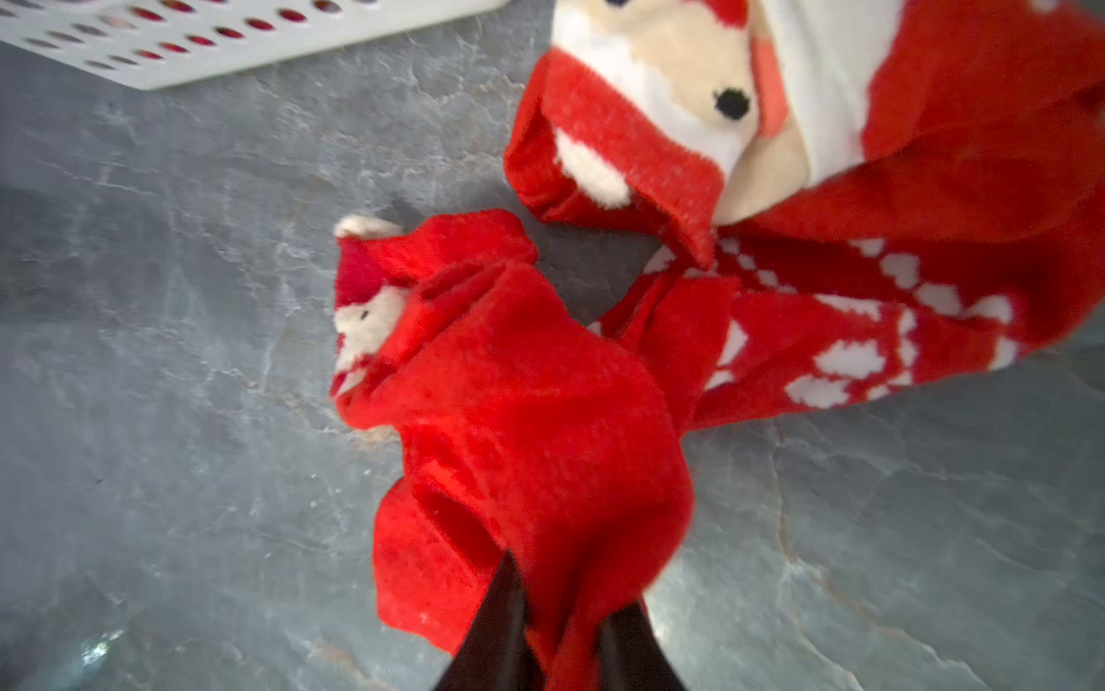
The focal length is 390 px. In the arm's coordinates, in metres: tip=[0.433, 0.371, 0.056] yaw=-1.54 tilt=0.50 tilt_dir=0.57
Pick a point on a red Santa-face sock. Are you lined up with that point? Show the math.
Red Santa-face sock: at (837, 150)
Going straight down, the gripper lands at: (589, 487)
Offset right in the image: about 0.058 m
Offset up in the image: about 0.087 m
Image right, in the arm's axes = (cos(yaw), sin(yaw)) = (cos(-1.54), sin(-1.54)) = (0.031, -1.000)
Image up, in the arm's axes = (-sin(yaw), cos(yaw)) = (1.000, 0.031)
Move = offset right * image right + offset up * image up = 0.058 * (0.031, -1.000) + 0.087 * (1.000, 0.031) = (0.089, -0.055) m
New position = tip + move = (0.433, 0.371) + (0.089, -0.055) = (0.522, 0.316) m
Distance to move = sqrt(0.089^2 + (-0.055)^2) = 0.105 m
Lined up (within 0.02 m)? 0.105 >= 0.02, so no
